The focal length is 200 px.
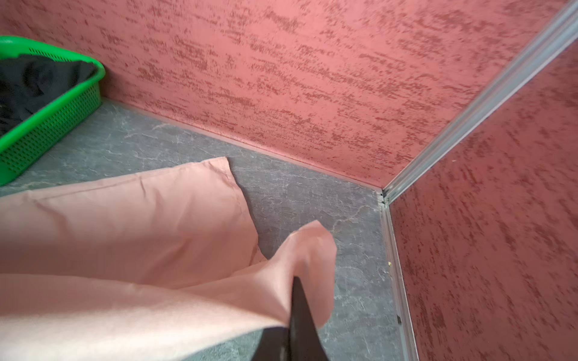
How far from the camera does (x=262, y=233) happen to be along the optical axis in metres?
0.471

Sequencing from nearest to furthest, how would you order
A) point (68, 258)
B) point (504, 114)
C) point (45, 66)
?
point (68, 258) → point (504, 114) → point (45, 66)

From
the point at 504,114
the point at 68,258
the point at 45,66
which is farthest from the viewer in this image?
the point at 45,66

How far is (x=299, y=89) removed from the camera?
19.44 inches

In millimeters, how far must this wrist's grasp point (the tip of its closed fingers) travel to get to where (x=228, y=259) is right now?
360

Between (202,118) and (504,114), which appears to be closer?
(504,114)

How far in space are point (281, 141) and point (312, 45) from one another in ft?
0.855

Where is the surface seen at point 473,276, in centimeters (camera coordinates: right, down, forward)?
(35.5, 17.9, 38.2)

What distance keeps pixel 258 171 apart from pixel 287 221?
0.519 ft

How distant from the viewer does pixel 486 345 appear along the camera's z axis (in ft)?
1.105

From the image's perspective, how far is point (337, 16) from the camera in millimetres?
381

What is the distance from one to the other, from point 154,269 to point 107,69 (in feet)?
1.717

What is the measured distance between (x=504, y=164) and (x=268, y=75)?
50.6cm

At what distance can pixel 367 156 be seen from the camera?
0.606 m

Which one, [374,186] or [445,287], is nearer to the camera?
[445,287]

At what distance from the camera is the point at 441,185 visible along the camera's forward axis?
0.510m

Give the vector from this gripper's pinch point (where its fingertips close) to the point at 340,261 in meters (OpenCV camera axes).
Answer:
(0.132, 0.141, 0.384)

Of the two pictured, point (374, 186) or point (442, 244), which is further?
point (374, 186)

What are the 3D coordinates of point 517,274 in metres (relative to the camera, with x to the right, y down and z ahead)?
(0.369, 0.148, 0.322)

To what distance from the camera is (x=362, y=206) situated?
597 millimetres

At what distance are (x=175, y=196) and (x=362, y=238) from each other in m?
0.473

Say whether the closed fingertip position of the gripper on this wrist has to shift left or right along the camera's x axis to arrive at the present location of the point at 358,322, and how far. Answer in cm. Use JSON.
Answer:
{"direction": "right", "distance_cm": 15.0}

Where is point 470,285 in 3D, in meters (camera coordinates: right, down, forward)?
(0.350, 0.195, 0.384)

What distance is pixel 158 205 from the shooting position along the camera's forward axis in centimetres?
44.6

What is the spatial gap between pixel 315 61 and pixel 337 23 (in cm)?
7.7

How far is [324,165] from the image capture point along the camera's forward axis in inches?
25.89

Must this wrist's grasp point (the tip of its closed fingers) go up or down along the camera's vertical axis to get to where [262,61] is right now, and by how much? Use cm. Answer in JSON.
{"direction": "up", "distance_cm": 29.2}
